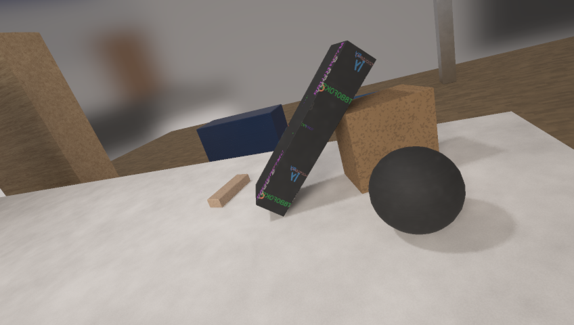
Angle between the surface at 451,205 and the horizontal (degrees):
90 degrees
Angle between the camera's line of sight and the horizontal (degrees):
20 degrees
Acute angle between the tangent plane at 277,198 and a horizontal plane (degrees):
90 degrees
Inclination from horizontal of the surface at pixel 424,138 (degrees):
90 degrees
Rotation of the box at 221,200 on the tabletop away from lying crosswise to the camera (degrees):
65 degrees
